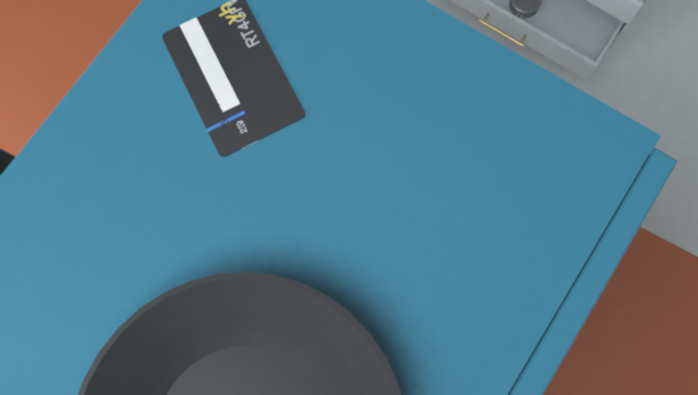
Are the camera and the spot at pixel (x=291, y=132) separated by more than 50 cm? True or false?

false

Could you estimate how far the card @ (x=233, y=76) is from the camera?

36.4 cm

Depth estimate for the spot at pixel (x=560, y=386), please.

87.9 cm

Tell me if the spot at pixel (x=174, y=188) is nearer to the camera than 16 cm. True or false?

false

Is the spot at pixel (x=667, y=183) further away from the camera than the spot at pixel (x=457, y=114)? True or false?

true

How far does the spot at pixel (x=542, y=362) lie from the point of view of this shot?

32.4 cm

